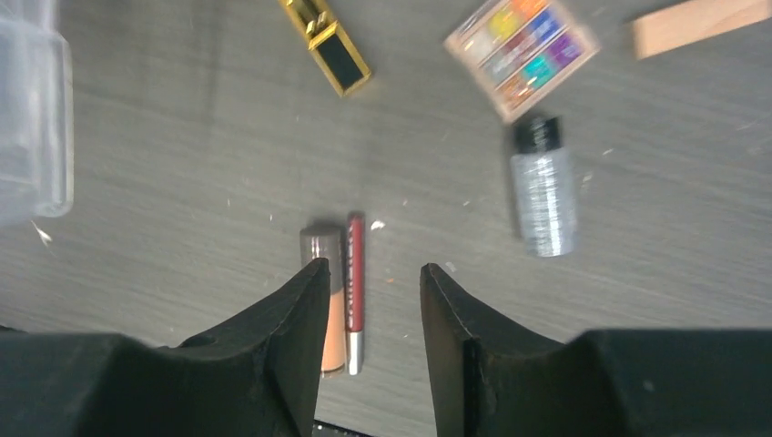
In a mirror-image copy of this photo, is the black cap at (537, 129) to the right or left of the beige tube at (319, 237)?
Left
Where would the black cap at (537, 129) land, bottom or top, once the image is given a quarter-turn counterclockwise?
Top
Suppose a check flags an error unless the beige tube sits left of the gripper from the camera's view. Would the check pass?
Yes
